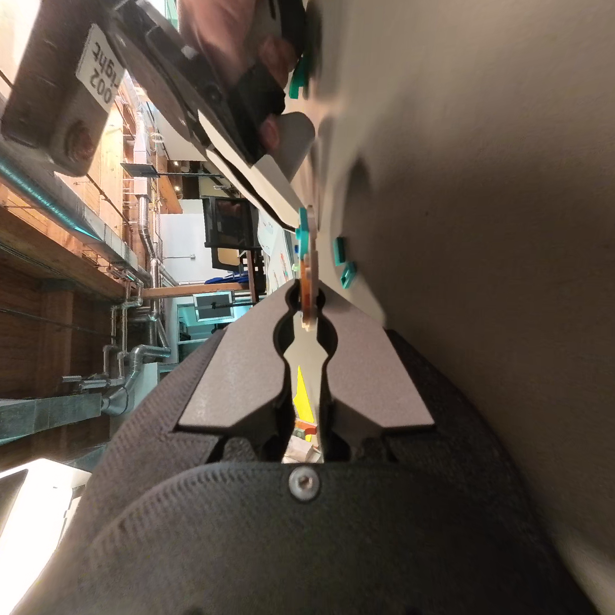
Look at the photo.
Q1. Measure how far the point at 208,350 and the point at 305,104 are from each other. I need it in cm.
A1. About 20.9 cm apart.

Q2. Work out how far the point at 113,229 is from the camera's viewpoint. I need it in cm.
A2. Its depth is about 486.4 cm.

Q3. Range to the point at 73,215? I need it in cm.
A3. Around 303.4 cm.

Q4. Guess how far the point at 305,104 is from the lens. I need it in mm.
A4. Estimated at 200 mm.

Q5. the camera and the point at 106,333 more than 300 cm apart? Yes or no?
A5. Yes.

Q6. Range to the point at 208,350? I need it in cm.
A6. Maybe 8.6 cm.

